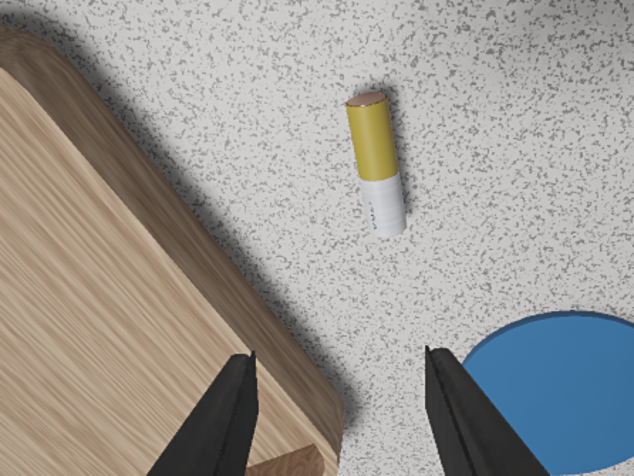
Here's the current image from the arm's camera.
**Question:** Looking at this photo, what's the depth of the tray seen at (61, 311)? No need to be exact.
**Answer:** 0.27 m

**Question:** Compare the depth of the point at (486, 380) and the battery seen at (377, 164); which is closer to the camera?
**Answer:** the battery seen at (377, 164)

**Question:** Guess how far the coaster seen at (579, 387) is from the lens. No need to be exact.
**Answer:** 0.25 m

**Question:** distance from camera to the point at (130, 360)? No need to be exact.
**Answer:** 0.28 m

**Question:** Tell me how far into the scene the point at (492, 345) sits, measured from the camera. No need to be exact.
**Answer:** 0.25 m

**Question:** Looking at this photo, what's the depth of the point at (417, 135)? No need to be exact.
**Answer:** 0.21 m

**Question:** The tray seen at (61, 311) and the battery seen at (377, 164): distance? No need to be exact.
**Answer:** 0.16 m

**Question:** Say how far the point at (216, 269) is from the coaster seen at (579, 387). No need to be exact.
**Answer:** 0.16 m

